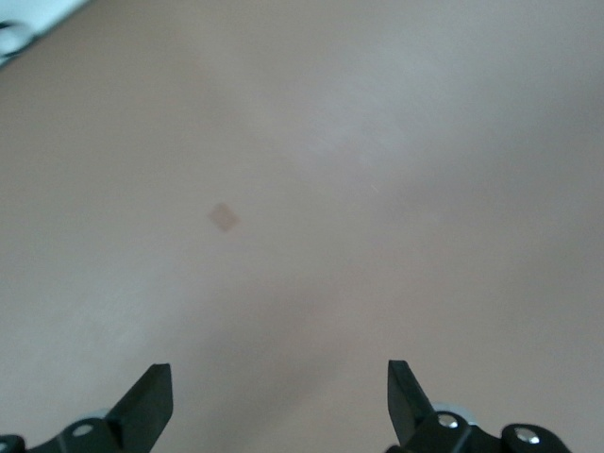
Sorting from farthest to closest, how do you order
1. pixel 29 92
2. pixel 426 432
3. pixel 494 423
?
pixel 494 423 → pixel 29 92 → pixel 426 432

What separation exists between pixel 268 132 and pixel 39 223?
0.928 feet

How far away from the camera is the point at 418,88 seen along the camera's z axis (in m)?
0.417

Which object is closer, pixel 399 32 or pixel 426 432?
pixel 426 432

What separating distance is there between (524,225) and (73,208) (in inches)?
20.66

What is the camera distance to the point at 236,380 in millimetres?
432

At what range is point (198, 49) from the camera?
40.9 centimetres

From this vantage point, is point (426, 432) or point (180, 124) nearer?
point (426, 432)

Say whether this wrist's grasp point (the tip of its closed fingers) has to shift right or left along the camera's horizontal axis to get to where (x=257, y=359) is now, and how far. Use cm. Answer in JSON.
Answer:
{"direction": "left", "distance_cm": 4.6}

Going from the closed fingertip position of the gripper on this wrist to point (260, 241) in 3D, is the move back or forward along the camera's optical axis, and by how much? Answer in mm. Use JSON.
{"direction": "forward", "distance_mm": 259}

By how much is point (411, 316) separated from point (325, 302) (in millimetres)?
105

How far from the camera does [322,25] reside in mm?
410

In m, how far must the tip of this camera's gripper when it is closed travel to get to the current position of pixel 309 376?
0.291

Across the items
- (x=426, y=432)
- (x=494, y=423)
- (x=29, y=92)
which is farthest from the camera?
(x=494, y=423)

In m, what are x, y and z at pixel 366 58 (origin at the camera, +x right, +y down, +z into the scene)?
(0.070, -0.195, 0.414)

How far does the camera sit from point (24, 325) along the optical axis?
16.63 inches

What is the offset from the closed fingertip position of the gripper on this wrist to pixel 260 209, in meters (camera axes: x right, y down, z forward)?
(-0.041, -0.086, 0.257)

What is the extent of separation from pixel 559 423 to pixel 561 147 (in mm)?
333

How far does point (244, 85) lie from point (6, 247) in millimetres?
331

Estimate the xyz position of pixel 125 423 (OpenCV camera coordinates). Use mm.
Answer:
(-57, 61, 115)

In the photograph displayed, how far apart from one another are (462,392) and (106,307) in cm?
43.6

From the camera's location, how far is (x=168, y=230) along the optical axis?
420 millimetres

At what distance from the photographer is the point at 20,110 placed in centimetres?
40.8

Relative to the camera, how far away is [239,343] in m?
0.429

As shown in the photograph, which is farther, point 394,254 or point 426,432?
point 394,254

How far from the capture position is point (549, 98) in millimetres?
420

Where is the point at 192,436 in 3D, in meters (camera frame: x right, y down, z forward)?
(-0.135, 0.247, 0.435)
